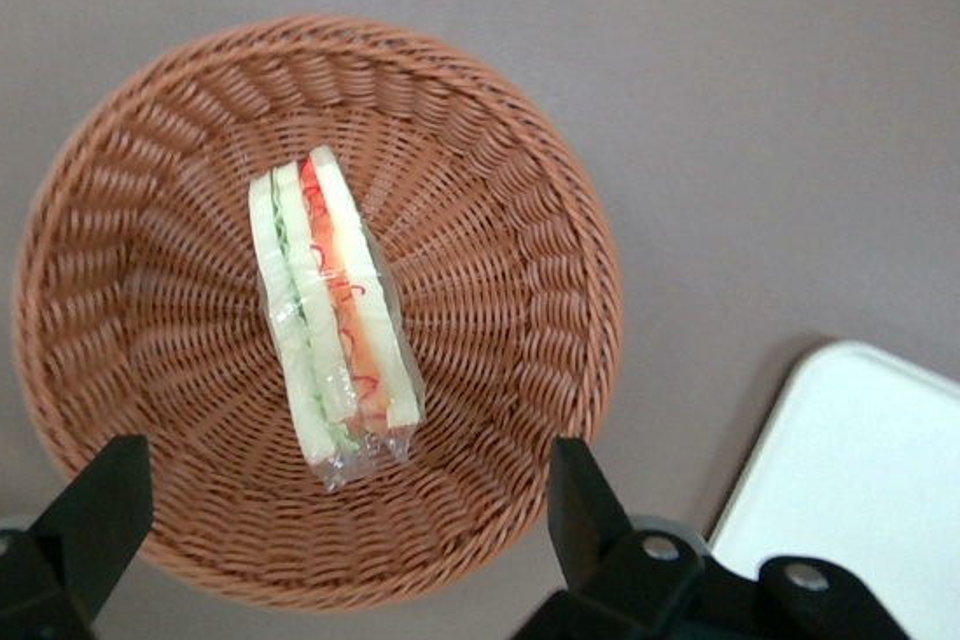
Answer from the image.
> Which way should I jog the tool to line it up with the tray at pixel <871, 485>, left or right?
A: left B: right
B: right
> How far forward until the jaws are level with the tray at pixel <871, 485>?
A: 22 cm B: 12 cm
A: 22 cm
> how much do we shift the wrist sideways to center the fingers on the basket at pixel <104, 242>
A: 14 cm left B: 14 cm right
A: 14 cm left
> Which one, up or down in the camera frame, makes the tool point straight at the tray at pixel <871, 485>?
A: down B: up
A: down
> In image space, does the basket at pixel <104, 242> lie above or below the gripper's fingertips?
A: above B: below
A: above
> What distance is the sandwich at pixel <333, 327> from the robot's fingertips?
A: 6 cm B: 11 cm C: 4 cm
B: 11 cm
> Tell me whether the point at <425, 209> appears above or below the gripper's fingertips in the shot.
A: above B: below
A: above
